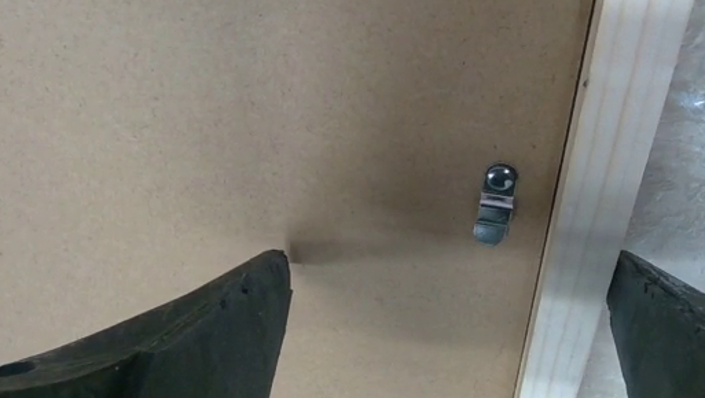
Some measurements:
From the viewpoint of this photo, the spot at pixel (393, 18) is 118 mm away.
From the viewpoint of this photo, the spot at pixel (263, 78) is 133 mm away.
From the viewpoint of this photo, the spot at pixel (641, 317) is 116 mm away.
